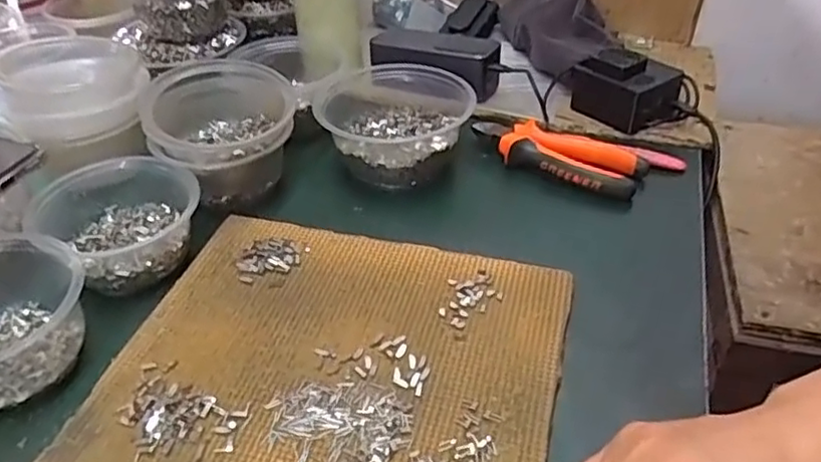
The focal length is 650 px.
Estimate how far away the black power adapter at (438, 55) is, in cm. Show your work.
Edge pixels: (369, 53), (499, 72)
Physical size ≈ 13.5 cm
Size in pixels = √((499 - 369)² + (72 - 53)²) = 131 px
Depth = focal length · physical size / size in pixels = 650 · 13.5 / 131 = 67.0 cm
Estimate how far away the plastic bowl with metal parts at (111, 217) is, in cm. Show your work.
Edge pixels: (22, 226), (191, 226)
Physical size ≈ 12.5 cm
Size in pixels = 191 - 22 = 169 px
Depth = focal length · physical size / size in pixels = 650 · 12.5 / 169 = 48.1 cm
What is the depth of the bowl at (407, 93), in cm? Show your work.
Edge pixels: (311, 105), (476, 104)
Physical size ≈ 15.4 cm
Size in pixels = √((476 - 311)² + (105 - 104)²) = 165 px
Depth = focal length · physical size / size in pixels = 650 · 15.4 / 165 = 60.7 cm
